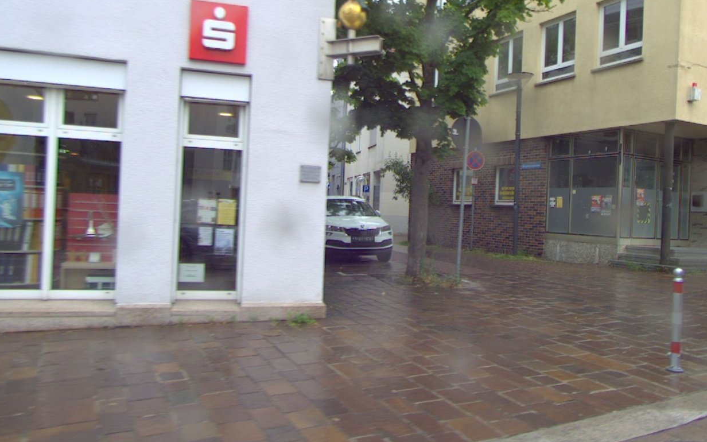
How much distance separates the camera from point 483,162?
1854cm

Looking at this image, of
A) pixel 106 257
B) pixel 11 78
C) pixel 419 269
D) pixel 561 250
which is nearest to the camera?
pixel 11 78

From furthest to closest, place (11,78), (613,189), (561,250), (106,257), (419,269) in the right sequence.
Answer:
1. (561,250)
2. (613,189)
3. (419,269)
4. (106,257)
5. (11,78)

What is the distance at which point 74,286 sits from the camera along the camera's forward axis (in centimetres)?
634

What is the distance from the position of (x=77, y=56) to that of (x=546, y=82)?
43.8ft

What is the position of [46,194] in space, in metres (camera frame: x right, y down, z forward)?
(-3.43, -0.28, 6.28)

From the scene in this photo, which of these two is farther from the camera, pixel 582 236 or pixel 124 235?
pixel 582 236

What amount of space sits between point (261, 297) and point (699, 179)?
13827 mm

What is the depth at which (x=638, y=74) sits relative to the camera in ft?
44.9

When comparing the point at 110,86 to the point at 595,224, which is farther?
the point at 595,224

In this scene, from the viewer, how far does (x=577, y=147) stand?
17.3m

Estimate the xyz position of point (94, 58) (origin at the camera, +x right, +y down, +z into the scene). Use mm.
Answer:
(-2862, -1727, 6180)

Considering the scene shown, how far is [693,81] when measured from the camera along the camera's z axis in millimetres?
13208

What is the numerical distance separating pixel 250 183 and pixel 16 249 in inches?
110

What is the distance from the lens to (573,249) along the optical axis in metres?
15.6

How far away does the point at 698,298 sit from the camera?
5140 mm

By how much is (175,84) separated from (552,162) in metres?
12.9

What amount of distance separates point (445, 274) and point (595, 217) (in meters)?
6.97

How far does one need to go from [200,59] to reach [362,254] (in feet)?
29.4

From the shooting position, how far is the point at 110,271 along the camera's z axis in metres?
7.09

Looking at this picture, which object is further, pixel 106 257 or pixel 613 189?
pixel 613 189

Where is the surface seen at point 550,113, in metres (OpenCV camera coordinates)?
(5.59, -2.93, 16.07)

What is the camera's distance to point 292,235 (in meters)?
6.83
